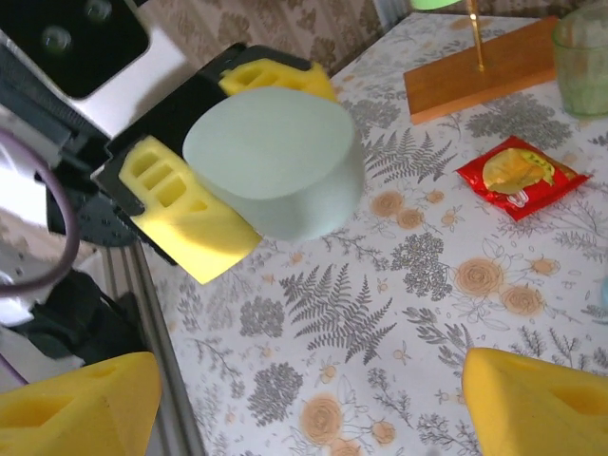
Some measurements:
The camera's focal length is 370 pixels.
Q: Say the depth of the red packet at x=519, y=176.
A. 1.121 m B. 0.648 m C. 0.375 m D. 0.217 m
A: C
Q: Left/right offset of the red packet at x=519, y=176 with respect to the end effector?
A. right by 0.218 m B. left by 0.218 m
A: A
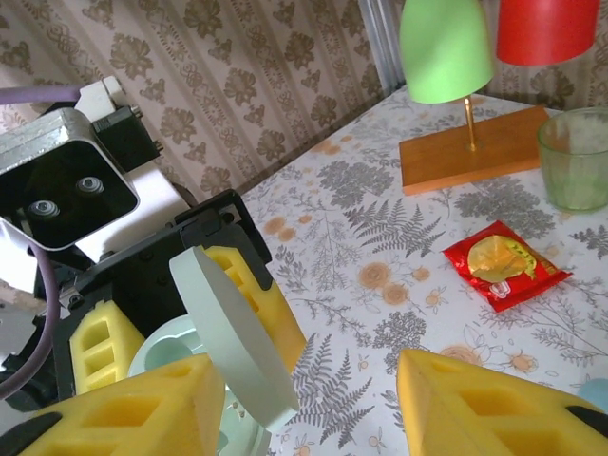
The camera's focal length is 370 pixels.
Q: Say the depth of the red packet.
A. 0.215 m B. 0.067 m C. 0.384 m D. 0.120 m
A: C
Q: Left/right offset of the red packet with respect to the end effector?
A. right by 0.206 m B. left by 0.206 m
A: A
